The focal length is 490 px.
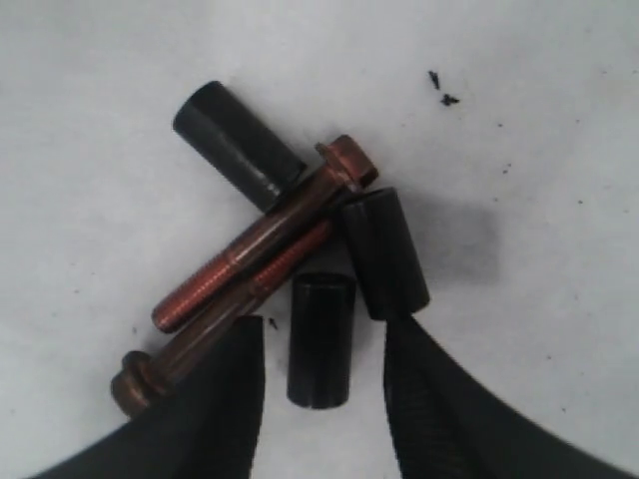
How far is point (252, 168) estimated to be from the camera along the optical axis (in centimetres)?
12.7

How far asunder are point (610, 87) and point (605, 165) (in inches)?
0.89

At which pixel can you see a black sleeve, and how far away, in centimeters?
[321, 335], 13.1 centimeters

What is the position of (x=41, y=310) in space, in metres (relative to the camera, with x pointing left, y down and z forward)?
(0.078, 0.026, 0.140)

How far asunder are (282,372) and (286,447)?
2.3cm

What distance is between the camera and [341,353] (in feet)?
0.43

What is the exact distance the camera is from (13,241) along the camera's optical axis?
13.8 cm

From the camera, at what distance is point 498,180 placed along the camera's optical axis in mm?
145

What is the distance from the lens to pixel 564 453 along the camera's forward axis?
0.07 metres

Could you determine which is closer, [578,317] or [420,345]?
[420,345]

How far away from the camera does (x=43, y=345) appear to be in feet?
0.46

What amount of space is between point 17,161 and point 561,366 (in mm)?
168

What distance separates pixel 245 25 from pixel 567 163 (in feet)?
0.33

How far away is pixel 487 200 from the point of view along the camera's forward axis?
0.478 feet

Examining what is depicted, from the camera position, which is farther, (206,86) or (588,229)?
(588,229)

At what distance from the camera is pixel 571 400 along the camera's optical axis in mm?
152

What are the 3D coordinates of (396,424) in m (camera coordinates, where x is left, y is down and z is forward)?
(-0.016, 0.044, 0.105)

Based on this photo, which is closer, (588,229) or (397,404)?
(397,404)
